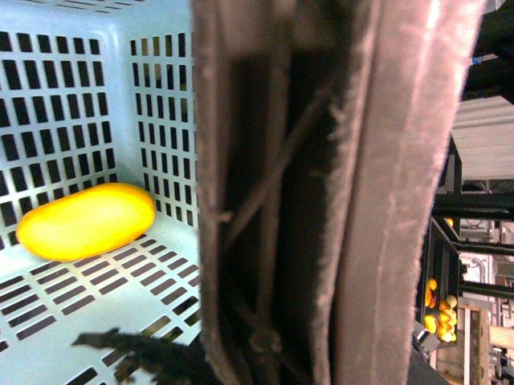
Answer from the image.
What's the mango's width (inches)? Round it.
2
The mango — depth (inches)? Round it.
11
